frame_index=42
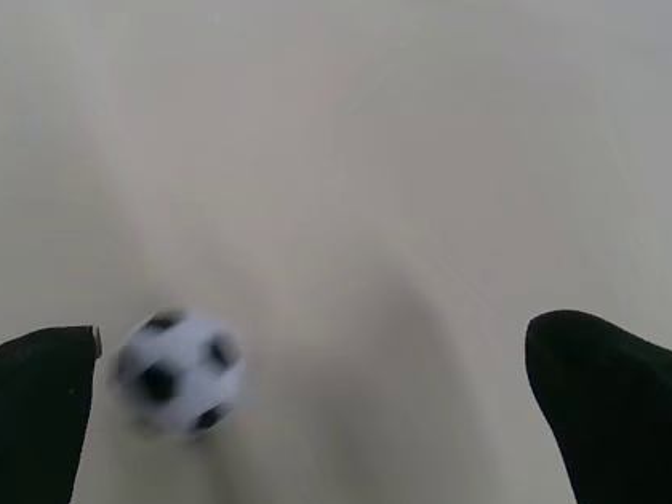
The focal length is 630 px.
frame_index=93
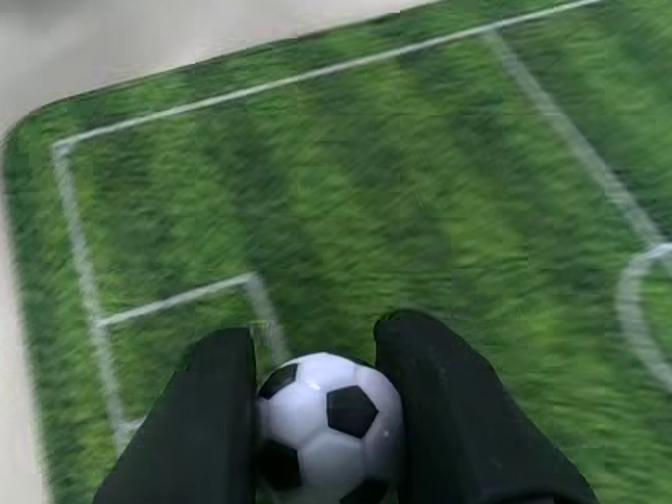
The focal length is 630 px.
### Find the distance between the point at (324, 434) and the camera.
Approximately 7.7 cm.

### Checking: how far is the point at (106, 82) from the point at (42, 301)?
Approximately 6.7 cm.

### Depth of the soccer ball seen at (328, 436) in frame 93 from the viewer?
Approximately 7.7 cm.

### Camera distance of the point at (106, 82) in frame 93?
Approximately 16.3 cm.

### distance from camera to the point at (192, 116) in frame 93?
Approximately 15.0 cm.

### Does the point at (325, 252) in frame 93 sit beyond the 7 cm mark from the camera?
Yes.

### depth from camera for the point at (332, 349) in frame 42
Approximately 12.2 cm.

